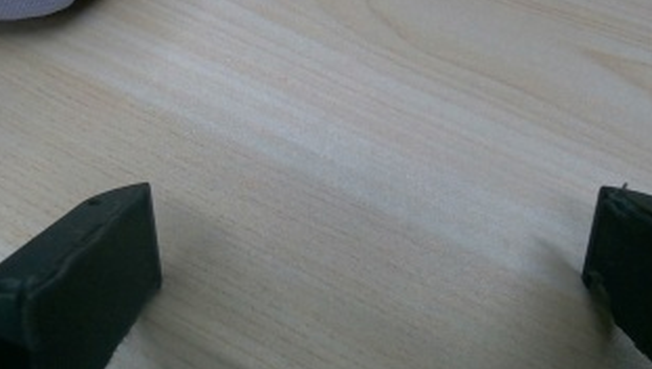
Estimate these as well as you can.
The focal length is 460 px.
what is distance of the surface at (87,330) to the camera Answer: approx. 0.063 m
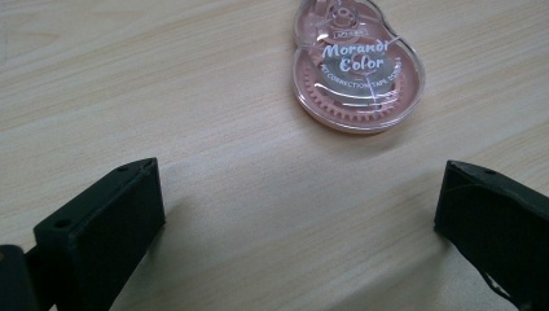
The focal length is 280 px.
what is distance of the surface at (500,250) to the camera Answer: approx. 0.066 m
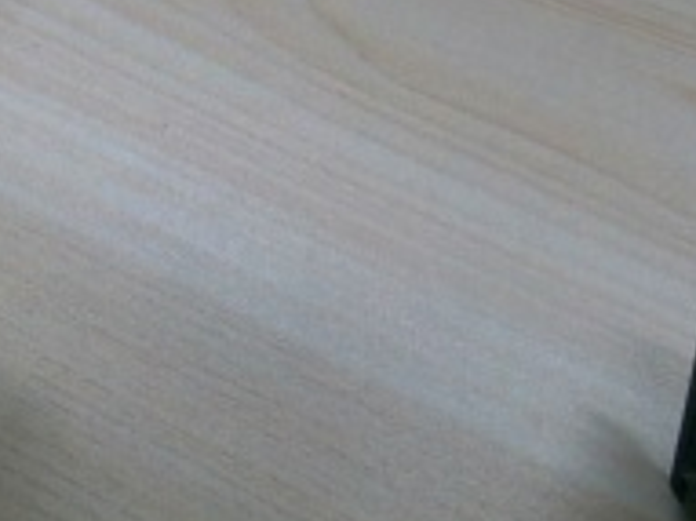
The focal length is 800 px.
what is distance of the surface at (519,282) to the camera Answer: approx. 0.116 m
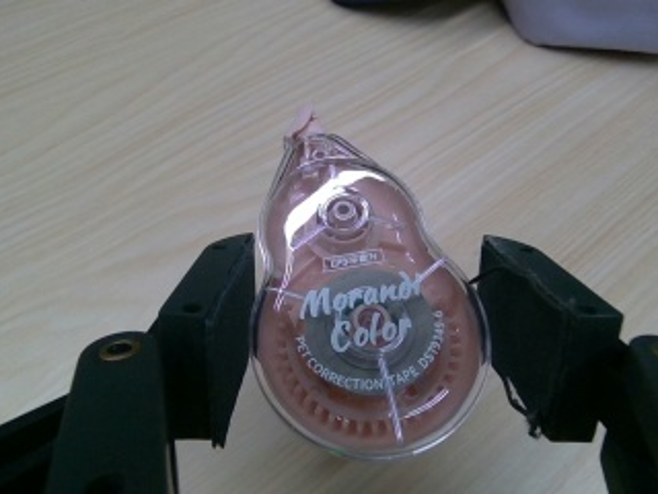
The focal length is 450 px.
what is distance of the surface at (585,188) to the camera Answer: approx. 0.190 m
